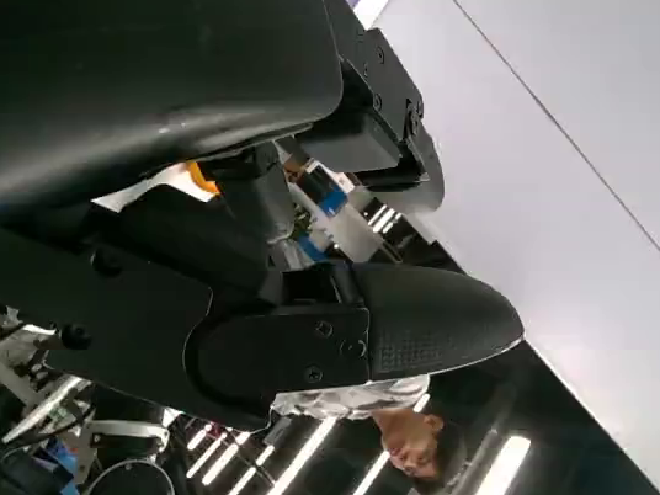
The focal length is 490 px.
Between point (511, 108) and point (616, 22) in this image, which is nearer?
point (616, 22)

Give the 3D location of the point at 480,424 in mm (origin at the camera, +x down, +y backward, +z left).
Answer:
(1016, -2762, -864)

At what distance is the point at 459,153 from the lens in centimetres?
69.6

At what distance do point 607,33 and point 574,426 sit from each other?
8.005ft

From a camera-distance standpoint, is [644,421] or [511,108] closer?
[511,108]

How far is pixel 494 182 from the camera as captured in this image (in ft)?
2.263

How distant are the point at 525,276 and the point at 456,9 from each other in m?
0.430

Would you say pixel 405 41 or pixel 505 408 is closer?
pixel 405 41

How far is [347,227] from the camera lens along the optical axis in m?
4.396

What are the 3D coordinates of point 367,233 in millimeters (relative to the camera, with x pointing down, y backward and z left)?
(-130, -4389, -342)

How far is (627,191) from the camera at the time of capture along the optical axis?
56.8cm

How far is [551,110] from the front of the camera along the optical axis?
1.841ft

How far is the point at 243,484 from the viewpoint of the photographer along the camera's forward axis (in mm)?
3517

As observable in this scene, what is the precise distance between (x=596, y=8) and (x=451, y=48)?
17.7 centimetres

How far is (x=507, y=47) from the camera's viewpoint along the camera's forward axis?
546 millimetres

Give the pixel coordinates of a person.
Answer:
[424, 454]

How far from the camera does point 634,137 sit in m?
0.519

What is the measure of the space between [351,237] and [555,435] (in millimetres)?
2404
